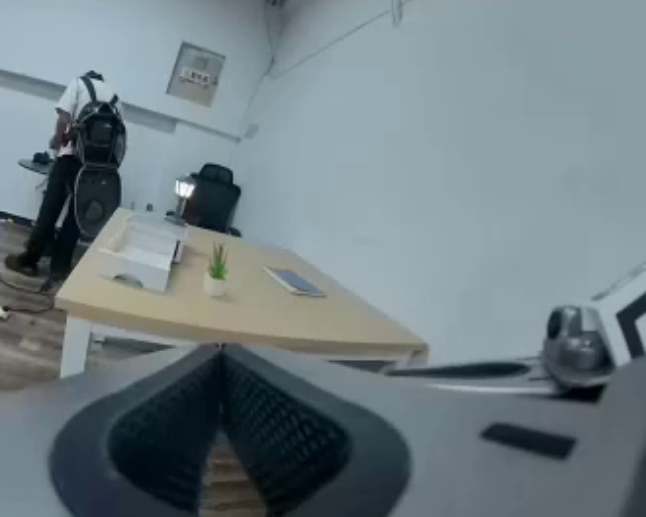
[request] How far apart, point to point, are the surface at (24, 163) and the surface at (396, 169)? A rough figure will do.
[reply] ~2.5 m
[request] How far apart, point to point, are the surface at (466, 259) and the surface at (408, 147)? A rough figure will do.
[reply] ~0.5 m
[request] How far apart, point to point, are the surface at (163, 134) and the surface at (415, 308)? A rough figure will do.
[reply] ~2.5 m
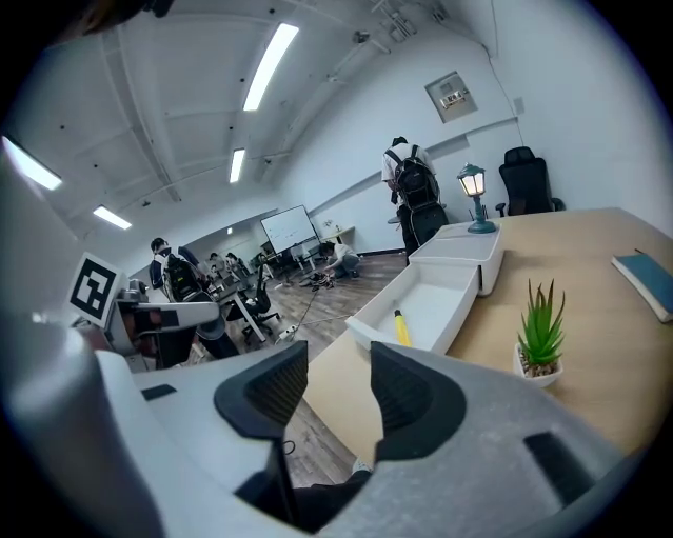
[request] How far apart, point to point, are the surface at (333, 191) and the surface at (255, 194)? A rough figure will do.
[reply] ~2.8 m
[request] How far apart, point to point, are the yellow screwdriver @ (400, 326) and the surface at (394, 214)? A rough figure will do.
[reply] ~2.6 m
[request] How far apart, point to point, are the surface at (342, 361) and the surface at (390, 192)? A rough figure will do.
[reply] ~2.7 m
